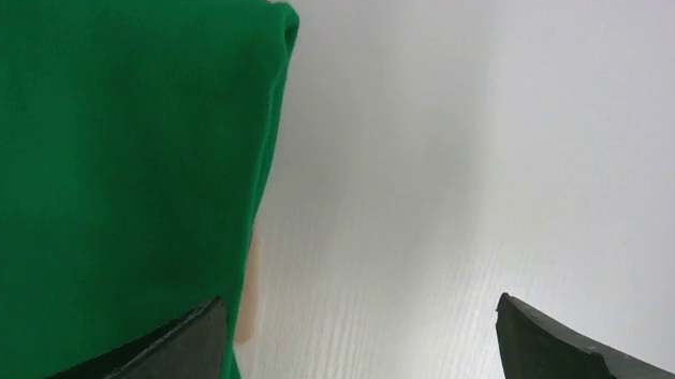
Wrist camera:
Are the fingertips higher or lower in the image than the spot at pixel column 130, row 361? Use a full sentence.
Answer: The fingertips are higher in the image.
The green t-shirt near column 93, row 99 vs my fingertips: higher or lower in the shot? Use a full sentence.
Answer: In the shot, the green t-shirt near column 93, row 99 appears higher than the fingertips.
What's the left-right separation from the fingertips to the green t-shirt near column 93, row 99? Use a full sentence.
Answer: Lining my fingers up with the green t-shirt near column 93, row 99 takes a sideways move of 10.1 cm left.
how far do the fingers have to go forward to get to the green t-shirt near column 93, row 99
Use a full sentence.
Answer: The approach-axis offset between the TCP and the green t-shirt near column 93, row 99 is 7.5 cm.
